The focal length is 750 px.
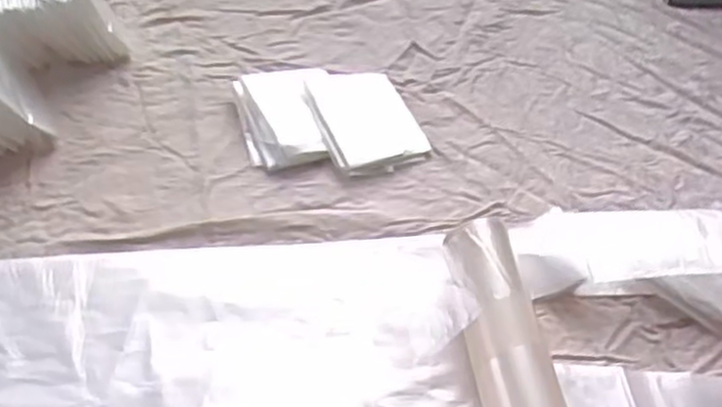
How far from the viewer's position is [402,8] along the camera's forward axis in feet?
2.06

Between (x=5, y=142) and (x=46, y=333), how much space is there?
15.1 centimetres

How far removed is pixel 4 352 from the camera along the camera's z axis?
15.24 inches

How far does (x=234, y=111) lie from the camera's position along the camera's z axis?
529 millimetres

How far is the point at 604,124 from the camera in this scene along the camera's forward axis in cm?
55.1

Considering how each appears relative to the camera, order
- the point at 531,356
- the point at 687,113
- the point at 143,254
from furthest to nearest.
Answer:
the point at 687,113 → the point at 143,254 → the point at 531,356

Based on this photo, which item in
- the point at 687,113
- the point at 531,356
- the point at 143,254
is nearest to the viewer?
the point at 531,356

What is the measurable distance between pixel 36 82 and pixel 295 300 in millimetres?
259

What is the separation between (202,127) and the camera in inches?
20.39

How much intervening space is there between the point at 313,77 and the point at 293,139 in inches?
2.59

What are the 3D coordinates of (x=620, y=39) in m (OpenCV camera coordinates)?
(0.217, -0.137, 0.621)

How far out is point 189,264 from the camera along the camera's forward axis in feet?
1.44

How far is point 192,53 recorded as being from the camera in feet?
1.88

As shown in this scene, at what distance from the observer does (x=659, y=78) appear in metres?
0.59

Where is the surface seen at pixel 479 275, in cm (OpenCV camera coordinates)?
(6.5, 3.9, 40.9)

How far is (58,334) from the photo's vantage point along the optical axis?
0.40m

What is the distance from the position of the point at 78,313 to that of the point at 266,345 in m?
0.10

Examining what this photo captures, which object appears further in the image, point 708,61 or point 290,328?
point 708,61

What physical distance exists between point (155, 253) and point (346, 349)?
0.13m

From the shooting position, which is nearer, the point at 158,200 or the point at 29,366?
the point at 29,366

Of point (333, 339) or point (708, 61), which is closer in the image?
point (333, 339)

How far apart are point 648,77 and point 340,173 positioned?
0.27m

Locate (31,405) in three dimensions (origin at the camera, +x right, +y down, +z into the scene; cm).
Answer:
(-16.3, 10.0, 37.0)
